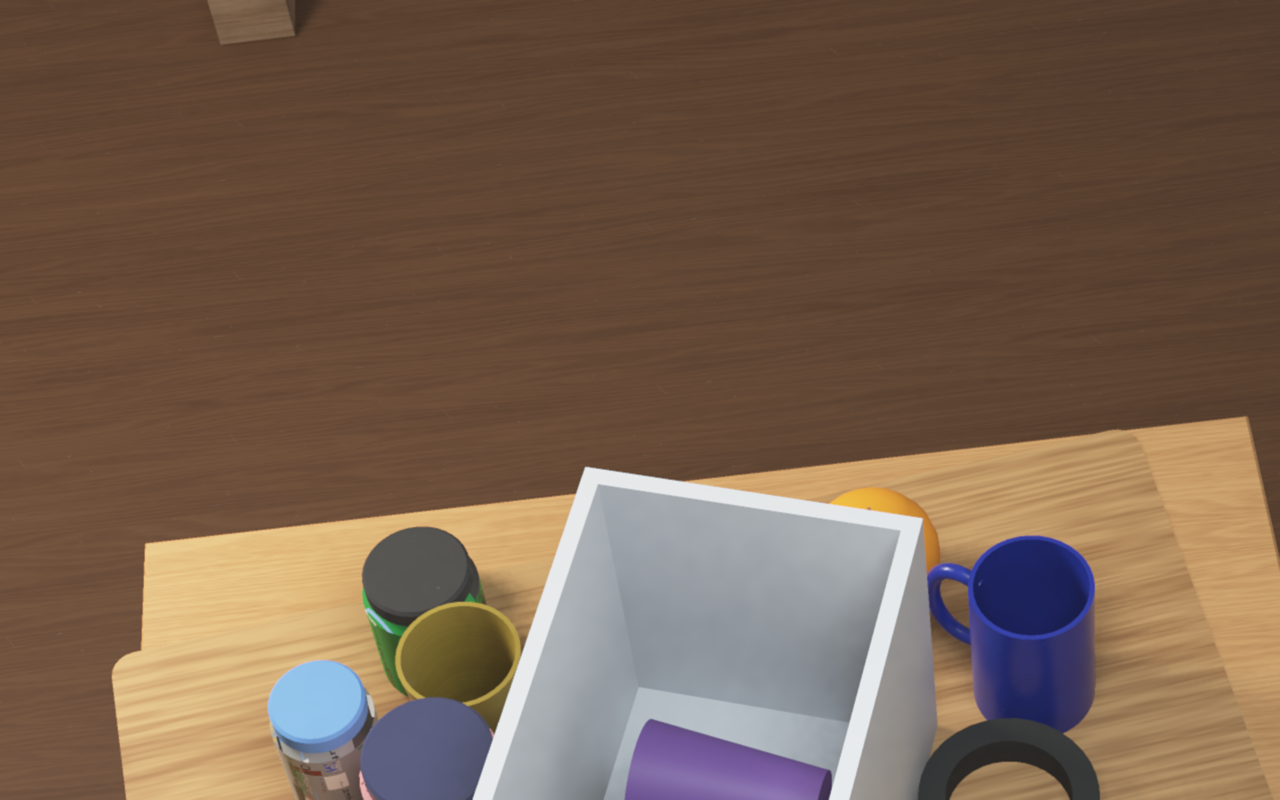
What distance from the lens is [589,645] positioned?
76.83 inches

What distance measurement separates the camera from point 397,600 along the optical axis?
202.9 cm

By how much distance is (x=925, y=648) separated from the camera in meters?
1.956

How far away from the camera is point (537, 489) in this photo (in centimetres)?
322.0

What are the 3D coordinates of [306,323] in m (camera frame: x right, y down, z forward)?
(-0.341, -0.078, 3.382)

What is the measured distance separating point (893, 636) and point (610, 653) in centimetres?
23.2

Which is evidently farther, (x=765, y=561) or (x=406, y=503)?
(x=406, y=503)

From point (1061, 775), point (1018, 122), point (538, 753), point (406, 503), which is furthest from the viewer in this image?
point (1018, 122)

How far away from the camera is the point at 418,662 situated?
2019 mm

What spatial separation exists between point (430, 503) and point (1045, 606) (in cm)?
126.3

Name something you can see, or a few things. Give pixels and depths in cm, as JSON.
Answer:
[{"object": "jar", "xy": [321, 729], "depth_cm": 198.2}]

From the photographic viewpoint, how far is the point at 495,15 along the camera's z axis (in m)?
3.623

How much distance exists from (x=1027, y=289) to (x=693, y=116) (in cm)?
42.7

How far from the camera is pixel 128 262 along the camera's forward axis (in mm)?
3460

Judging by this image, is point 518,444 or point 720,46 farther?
point 720,46

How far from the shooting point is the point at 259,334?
3380mm

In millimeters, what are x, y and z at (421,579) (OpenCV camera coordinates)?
(-134, 110, 2037)

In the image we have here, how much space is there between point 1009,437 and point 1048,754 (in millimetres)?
1212
